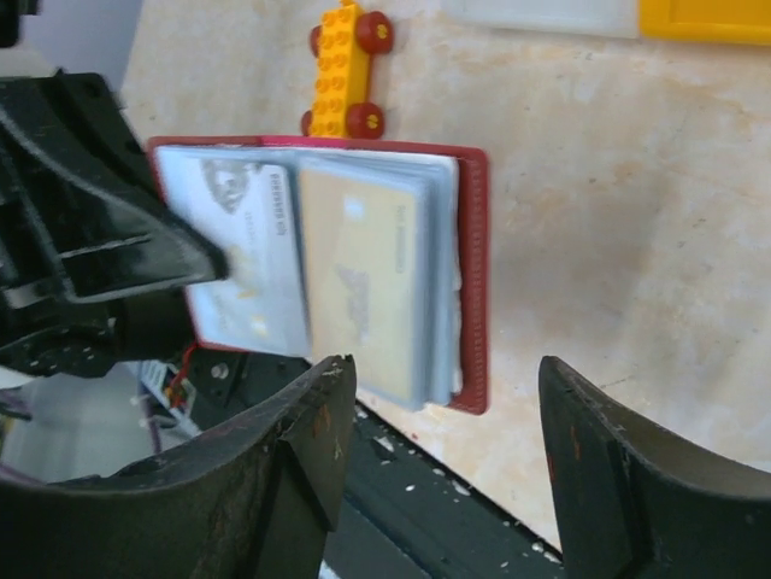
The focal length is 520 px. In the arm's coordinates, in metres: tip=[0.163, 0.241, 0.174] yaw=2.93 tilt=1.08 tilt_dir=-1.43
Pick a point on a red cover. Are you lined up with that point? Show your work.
Red cover: at (469, 401)
Going straight down, the gripper lands at: (605, 359)
Offset right in the image ≈ -0.019 m
Offset up in the image ≈ -0.014 m
Image right, in the arm's axes = (cos(yaw), sin(yaw)) = (cos(2.93), sin(2.93)) = (-0.978, 0.210)
Image up, in the arm's axes = (-sin(yaw), cos(yaw)) = (-0.210, -0.978)
Move = offset right · image right + offset up · image up = -0.019 · (-0.978, 0.210) + (-0.014) · (-0.210, -0.978) = (0.022, 0.010) m
New position = tip + move = (0.163, 0.241) + (0.022, 0.010) = (0.185, 0.251) m
Distance to move = √(0.022² + 0.010²) = 0.024 m
Lined up (within 0.02 m)? 0.024 ≥ 0.02, so no
